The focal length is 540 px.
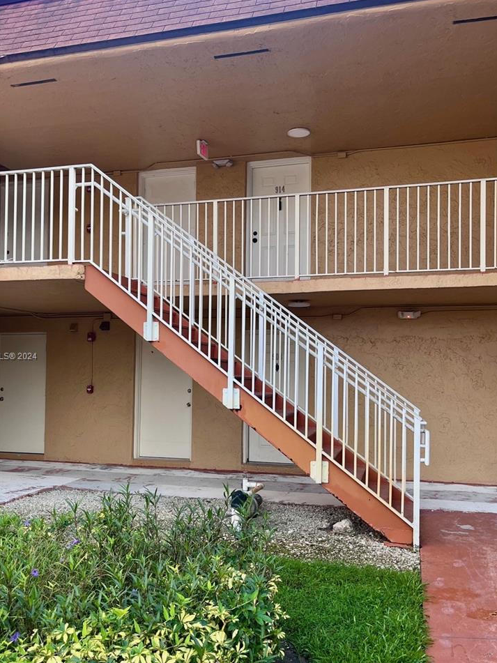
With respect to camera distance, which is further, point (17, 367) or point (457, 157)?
point (17, 367)

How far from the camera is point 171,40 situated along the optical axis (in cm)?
610

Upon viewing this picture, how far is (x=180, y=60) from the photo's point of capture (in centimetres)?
643

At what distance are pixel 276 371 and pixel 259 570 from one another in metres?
6.25

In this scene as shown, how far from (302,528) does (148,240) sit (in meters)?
3.53

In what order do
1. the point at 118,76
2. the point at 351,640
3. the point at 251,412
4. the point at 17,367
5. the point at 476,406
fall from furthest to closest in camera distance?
1. the point at 17,367
2. the point at 476,406
3. the point at 118,76
4. the point at 251,412
5. the point at 351,640

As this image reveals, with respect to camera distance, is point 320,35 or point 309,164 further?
point 309,164

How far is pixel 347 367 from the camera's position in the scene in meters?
5.48

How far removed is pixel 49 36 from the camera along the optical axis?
21.4 ft

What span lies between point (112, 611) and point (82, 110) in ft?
23.3

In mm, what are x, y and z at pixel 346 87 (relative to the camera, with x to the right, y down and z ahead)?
(1212, -3044, 7022)

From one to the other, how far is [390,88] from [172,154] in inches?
146

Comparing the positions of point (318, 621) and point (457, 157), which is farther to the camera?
point (457, 157)

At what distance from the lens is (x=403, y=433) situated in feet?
15.8

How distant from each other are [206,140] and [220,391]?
4659 mm

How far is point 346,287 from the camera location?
7.21m

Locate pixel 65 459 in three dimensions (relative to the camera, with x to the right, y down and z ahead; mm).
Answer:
(-3319, 2319, 9638)

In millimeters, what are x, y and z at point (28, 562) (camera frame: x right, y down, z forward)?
(-1180, 1237, 2808)

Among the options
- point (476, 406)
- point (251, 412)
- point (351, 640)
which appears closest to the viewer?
point (351, 640)

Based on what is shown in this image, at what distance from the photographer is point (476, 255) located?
8.20 metres

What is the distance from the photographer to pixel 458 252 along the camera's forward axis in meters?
8.02

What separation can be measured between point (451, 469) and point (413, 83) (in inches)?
211

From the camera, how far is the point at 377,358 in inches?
336
